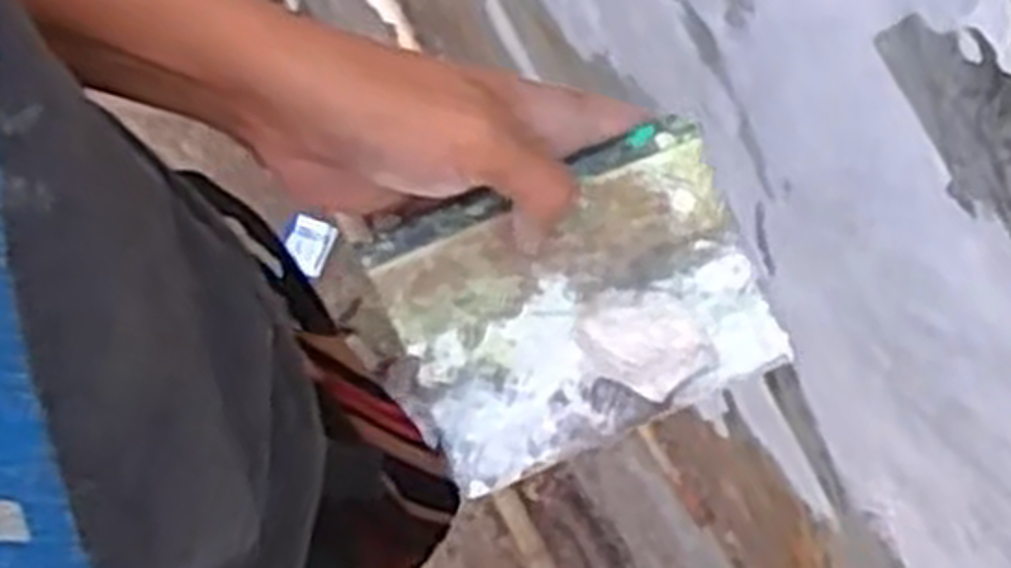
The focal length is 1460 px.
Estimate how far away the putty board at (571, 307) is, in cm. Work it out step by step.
Opposite edges: (387, 379), (734, 227)
True size ≈ 12.2 cm
Size in pixels = √((734 − 387)² + (379 − 227)²) = 379 px
Distance = focal length × true size / size in pixels = 1460 × 12.2 / 379 = 47.0 cm
